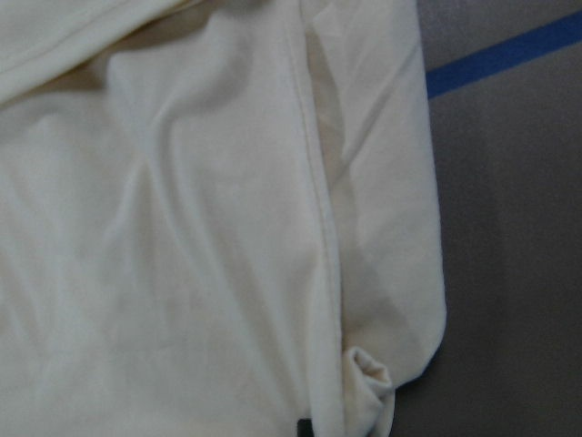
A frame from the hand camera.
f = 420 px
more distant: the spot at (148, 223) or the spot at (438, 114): spot at (148, 223)
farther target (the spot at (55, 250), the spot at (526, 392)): spot at (55, 250)
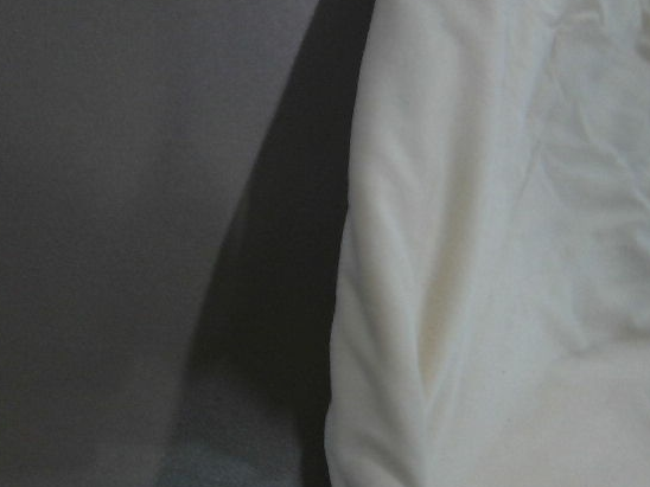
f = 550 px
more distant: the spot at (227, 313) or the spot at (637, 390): spot at (637, 390)
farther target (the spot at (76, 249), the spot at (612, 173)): spot at (612, 173)
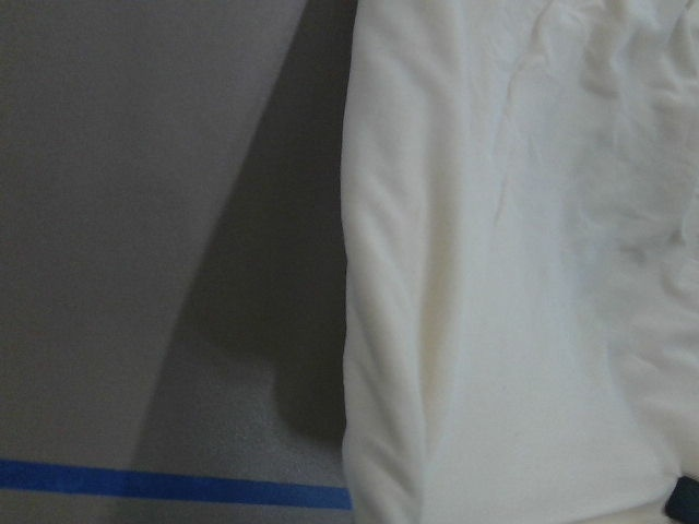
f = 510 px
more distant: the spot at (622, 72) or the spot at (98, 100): spot at (622, 72)
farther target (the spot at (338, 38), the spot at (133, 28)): spot at (338, 38)
